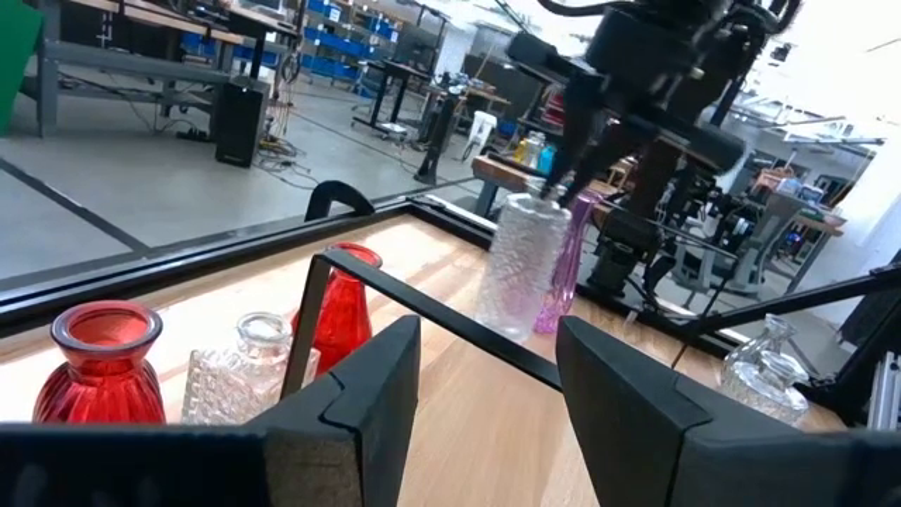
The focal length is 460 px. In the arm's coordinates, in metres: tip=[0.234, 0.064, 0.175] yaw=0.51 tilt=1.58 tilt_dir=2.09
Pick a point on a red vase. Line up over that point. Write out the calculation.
Red vase: pixel (102, 387)
Where the gripper would land: below the image
Error right in the image ≈ -0.130 m
Error up in the image ≈ 0.062 m
Image right, in the arm's axes = (cos(yaw), sin(yaw)) = (cos(0.51), sin(0.51)) = (0.873, 0.488)
Image up, in the arm's axes = (-sin(yaw), cos(yaw)) = (-0.488, 0.873)
Move = error right × image right + error up × image up = -0.130 × (0.873, 0.488) + 0.062 × (-0.488, 0.873) = (-0.144, -0.009) m
New position = tip + move = (0.234, 0.064) + (-0.144, -0.009) = (0.090, 0.055) m
Distance to move = √((-0.144)² + (-0.009)²) = 0.144 m
Lined up already (within 0.02 m)? 0.144 ≥ 0.02, so no
